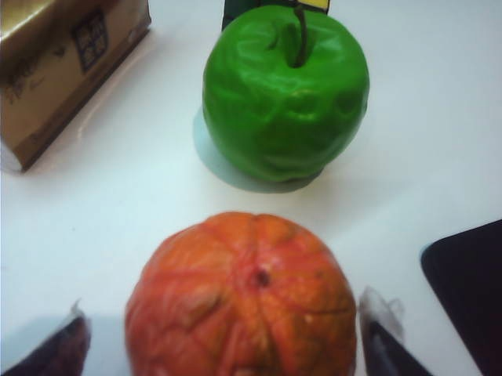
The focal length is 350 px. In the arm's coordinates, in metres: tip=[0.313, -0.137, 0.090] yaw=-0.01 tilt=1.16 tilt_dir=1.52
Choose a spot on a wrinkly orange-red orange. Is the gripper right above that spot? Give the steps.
Wrinkly orange-red orange: pixel (243, 295)
Where the gripper would land: (222, 331)
Offset right in the picture ≈ 0.004 m
Offset up in the picture ≈ 0.004 m
Picture right, in the arm's axes = (cos(yaw), sin(yaw)) = (cos(-0.01), sin(-0.01)) = (1.000, -0.010)
Picture up, in the arm's axes = (-sin(yaw), cos(yaw)) = (0.010, 1.000)
Move = offset right × picture right + offset up × picture up = 0.004 × (1.000, -0.010) + 0.004 × (0.010, 1.000) = (0.004, 0.004) m
Goal = tip + move = (0.313, -0.137) + (0.004, 0.004) = (0.317, -0.133) m
Distance to move = √(0.004² + 0.004²) = 0.006 m
Lined up (within 0.02 m)? 0.006 < 0.02, so yes
